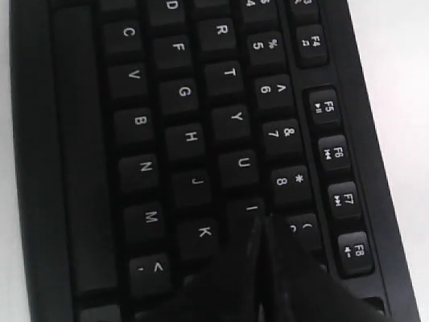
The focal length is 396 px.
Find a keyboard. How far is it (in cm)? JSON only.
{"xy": [162, 97], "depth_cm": 15.6}
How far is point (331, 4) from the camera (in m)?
0.167
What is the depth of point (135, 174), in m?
0.150
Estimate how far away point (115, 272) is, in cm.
14.4
